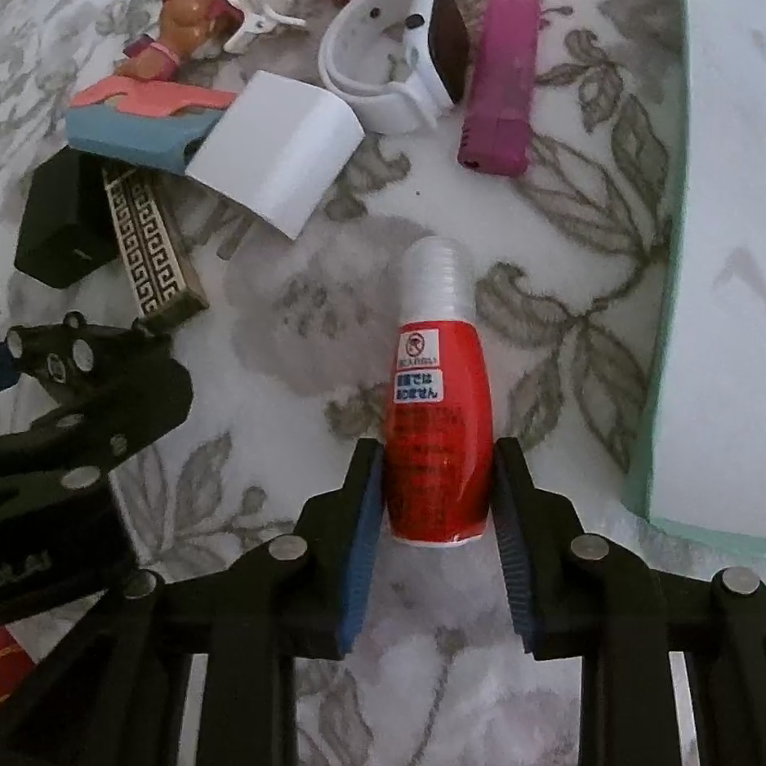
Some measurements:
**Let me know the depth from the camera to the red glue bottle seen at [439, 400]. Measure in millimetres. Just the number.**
115

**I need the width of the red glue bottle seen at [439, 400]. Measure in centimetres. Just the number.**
2.4

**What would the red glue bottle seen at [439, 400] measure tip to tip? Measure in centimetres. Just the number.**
7.8

